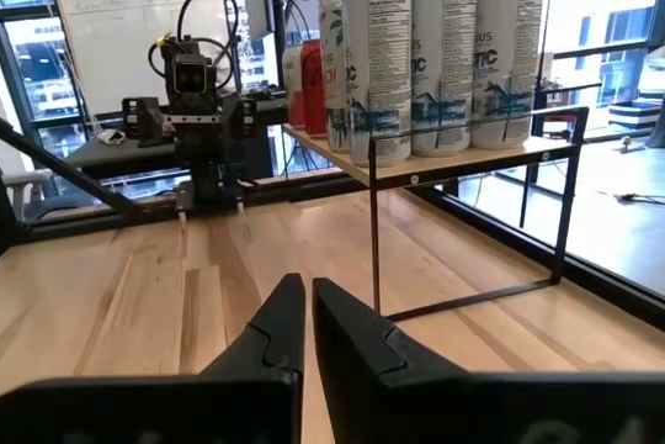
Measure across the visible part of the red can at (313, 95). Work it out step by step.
True size: about 11.7 cm
Endpoints: (309, 41), (317, 137)
Size in pixels = sqrt((317 - 309)^2 + (137 - 41)^2) = 96 px
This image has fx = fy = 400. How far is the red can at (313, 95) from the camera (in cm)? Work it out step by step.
Depth = focal length * true size / size in pixels = 400 * 11.7 / 96 = 48.8 cm
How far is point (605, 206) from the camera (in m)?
2.648
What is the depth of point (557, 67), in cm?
393.5
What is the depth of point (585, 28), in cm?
379.1
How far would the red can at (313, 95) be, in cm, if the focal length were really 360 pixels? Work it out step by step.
Depth = focal length * true size / size in pixels = 360 * 11.7 / 96 = 43.9 cm
